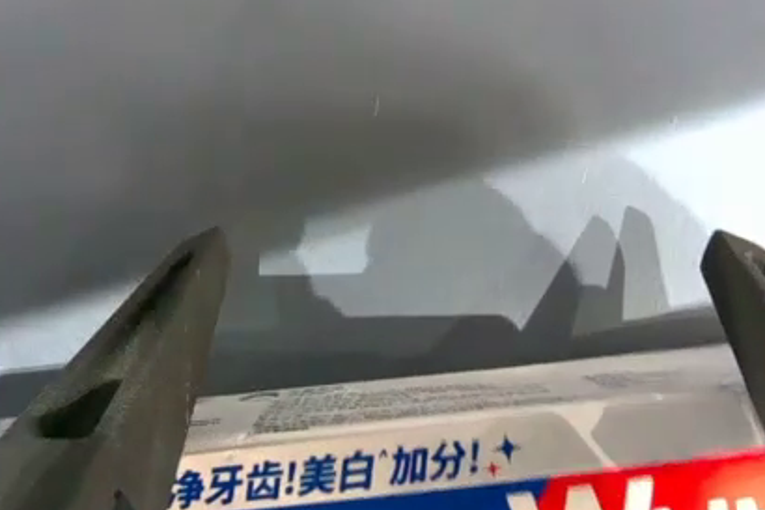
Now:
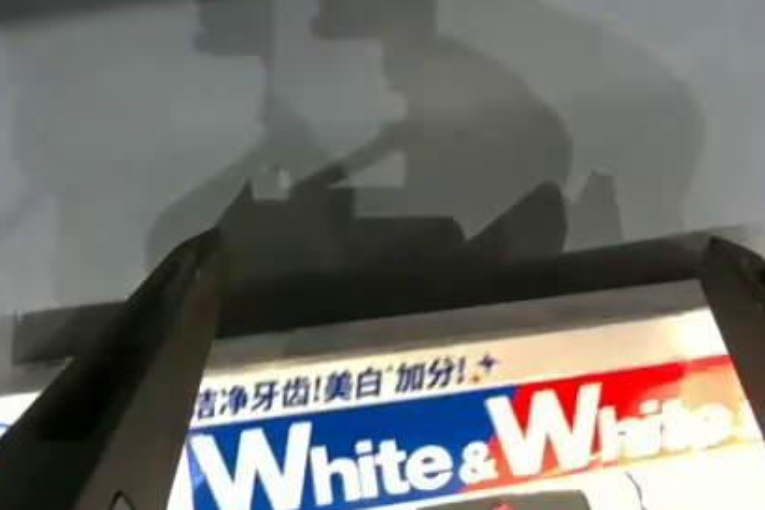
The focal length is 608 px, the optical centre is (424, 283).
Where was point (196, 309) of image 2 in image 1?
on the gripper
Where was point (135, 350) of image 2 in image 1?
on the gripper
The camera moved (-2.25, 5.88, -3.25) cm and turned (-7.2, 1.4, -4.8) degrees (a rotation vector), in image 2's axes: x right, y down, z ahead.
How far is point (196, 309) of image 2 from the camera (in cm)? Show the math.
Same point in image 1: it moves with the camera, so can't triangulate
Depth by eye ≈ 11.2 cm
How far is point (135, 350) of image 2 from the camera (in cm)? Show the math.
Same point in image 1: it moves with the camera, so can't triangulate
Depth by eye ≈ 9.2 cm
